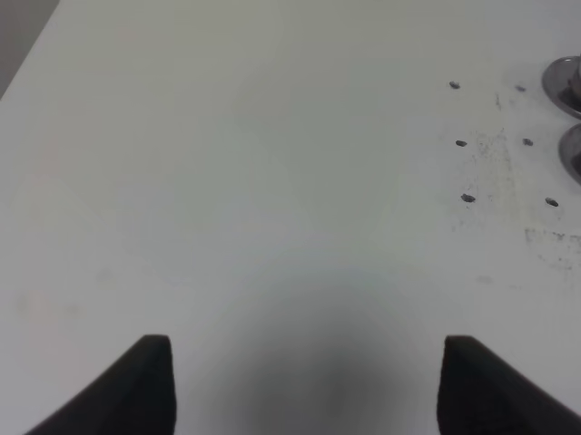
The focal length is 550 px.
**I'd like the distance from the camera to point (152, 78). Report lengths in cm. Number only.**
51.8

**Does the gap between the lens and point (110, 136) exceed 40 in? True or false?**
false

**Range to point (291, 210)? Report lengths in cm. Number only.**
43.7

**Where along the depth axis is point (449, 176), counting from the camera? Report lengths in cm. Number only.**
46.9

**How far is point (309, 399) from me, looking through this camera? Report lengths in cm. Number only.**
35.0

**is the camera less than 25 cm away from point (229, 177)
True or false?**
false

